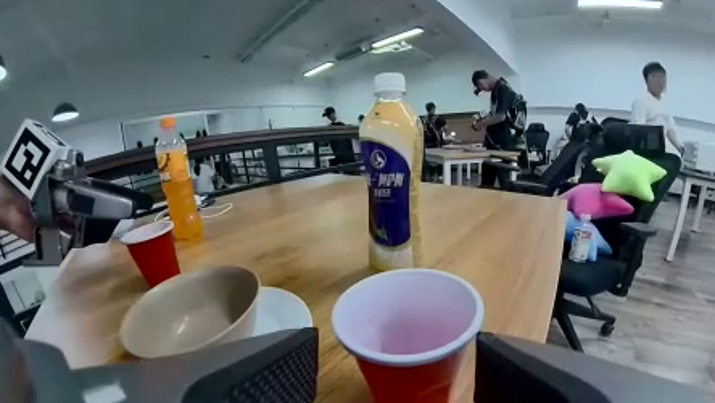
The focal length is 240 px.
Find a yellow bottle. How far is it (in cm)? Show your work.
Position in the image: (390, 194)
Edges: (365, 173), (421, 169)
Size in the image = √((421 - 365)² + (173 - 169)²) = 56 px
Real size ≈ 5.5 cm
Depth = focal length × real size / size in the image = 240 × 5.5 / 56 = 23.6 cm
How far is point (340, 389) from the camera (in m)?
0.15
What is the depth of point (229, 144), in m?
0.88
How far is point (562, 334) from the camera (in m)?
1.03
